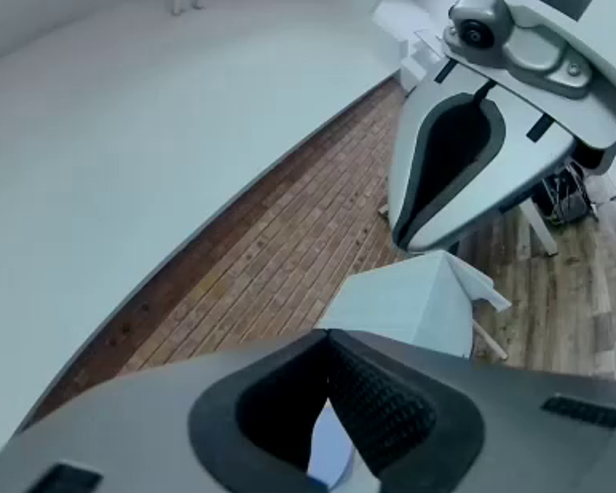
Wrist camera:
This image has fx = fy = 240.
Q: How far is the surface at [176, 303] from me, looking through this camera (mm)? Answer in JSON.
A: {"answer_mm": 1076}
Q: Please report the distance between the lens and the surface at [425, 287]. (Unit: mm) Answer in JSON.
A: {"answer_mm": 775}
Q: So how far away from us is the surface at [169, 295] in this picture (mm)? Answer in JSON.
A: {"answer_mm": 1073}
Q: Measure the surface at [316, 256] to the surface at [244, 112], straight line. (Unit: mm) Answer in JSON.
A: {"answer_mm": 977}
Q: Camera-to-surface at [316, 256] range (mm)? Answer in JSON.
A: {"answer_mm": 1450}
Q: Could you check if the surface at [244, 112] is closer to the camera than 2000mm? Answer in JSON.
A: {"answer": true}
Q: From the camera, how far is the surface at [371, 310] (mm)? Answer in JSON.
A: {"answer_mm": 964}
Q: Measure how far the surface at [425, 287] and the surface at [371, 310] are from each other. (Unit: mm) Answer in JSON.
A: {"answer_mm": 264}
